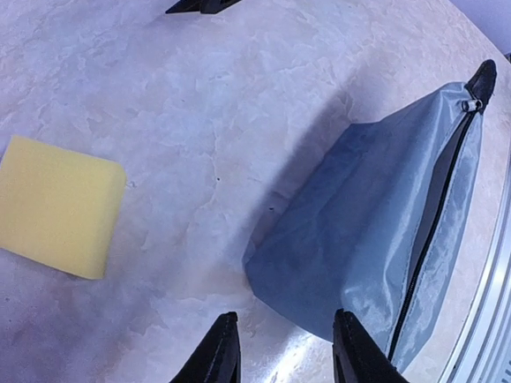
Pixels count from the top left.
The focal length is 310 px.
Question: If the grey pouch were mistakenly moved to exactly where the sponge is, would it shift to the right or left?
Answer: left

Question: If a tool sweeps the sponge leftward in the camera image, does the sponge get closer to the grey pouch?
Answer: no

